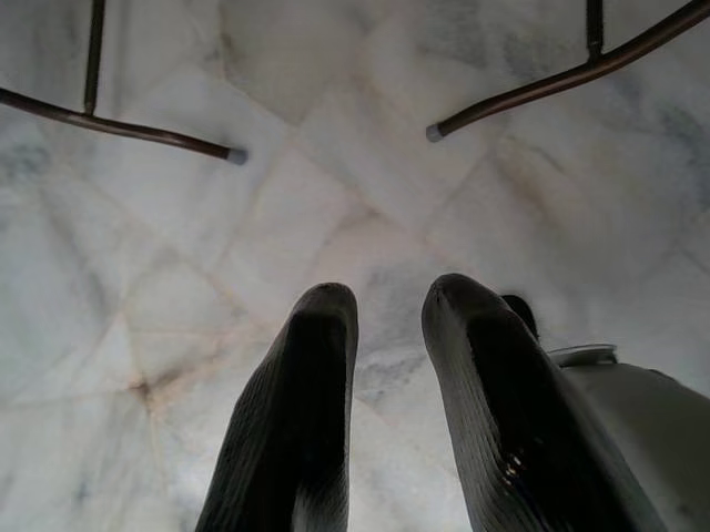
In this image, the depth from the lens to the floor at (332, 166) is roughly 73.5 cm.
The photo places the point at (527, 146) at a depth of 66.9 cm.
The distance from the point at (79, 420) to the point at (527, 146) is 89.7 cm.
